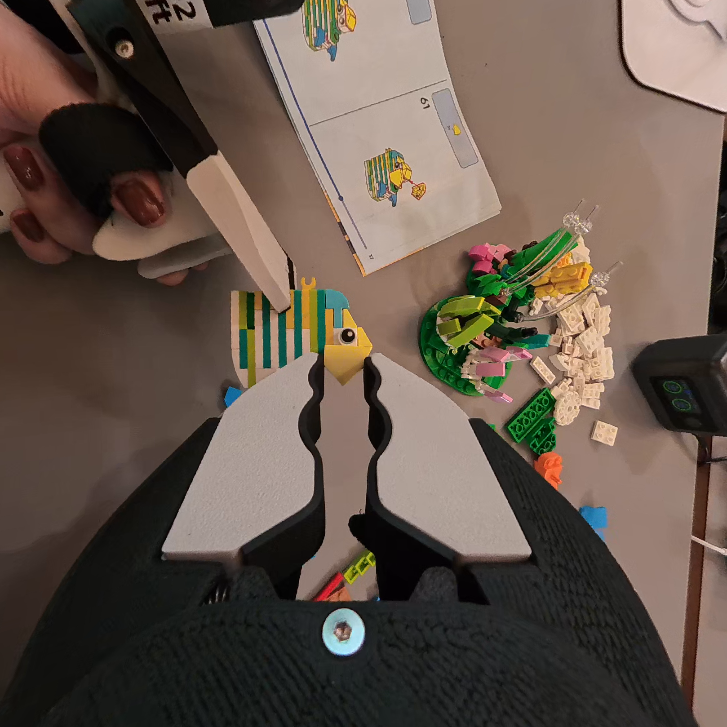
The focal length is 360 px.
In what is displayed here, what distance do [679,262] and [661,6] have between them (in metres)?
0.230

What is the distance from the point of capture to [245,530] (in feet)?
0.212

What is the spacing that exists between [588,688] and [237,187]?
0.150m

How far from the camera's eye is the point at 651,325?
340 mm

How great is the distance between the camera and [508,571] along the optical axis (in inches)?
2.39

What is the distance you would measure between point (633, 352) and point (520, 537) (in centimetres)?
33.8

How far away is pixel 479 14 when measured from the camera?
0.947ft

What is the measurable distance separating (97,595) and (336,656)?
4.0 centimetres

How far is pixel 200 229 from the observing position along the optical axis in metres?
0.139

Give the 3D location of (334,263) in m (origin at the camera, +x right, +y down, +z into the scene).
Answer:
(-0.020, -0.063, 0.235)

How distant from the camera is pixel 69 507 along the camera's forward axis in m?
0.174

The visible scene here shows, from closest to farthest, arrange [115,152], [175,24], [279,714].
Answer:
[279,714], [115,152], [175,24]

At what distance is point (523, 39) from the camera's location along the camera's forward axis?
0.303 m

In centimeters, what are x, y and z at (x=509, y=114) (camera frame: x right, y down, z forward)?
(11.0, -18.9, 29.4)

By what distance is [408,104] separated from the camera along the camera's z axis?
26.0 centimetres

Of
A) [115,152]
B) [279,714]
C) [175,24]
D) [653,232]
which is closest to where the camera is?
[279,714]

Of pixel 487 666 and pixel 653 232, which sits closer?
pixel 487 666

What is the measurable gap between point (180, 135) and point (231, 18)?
0.349 ft

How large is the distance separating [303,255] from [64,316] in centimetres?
13.3

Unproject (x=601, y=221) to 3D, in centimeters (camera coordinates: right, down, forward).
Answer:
(20.0, -11.9, 32.5)

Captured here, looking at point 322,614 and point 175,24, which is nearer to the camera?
point 322,614

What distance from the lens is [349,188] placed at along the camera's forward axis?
24.2cm
